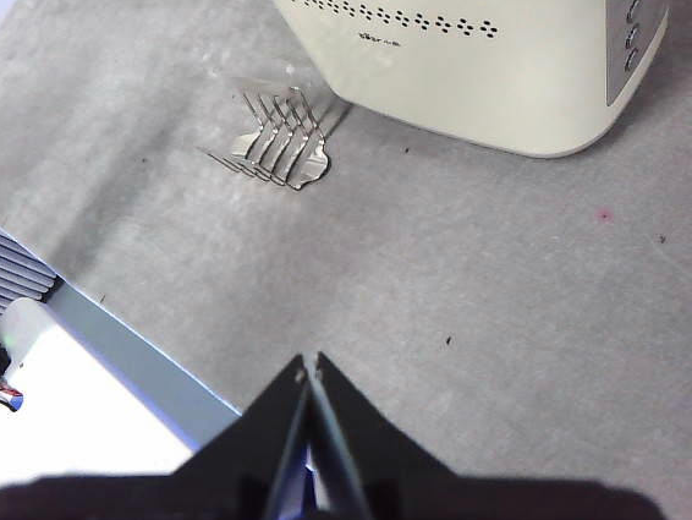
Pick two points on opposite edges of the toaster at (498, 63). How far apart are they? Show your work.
True size ≈ 23.9 cm
Edges: (313, 63), (651, 63)
Apparent size = 651 - 313 = 338 px
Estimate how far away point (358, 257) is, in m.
0.447
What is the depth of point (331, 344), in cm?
43.0
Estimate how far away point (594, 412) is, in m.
0.336
